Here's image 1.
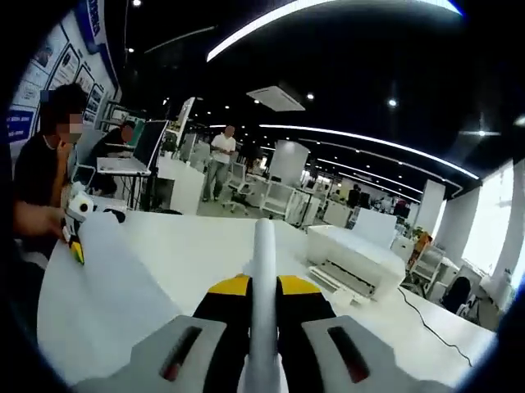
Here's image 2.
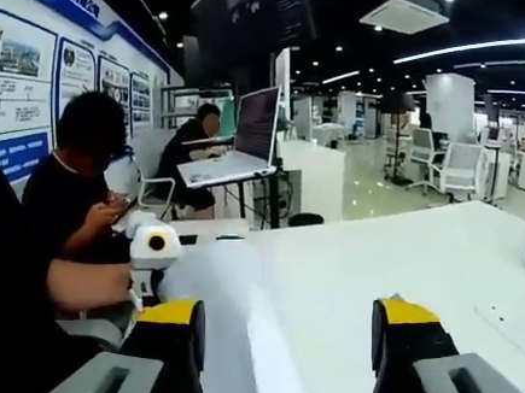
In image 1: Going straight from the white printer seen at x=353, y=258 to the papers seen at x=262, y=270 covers 561 millimeters.
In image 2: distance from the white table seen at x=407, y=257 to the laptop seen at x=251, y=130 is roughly 636 millimeters
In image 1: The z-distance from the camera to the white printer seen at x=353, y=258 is 529 millimeters.
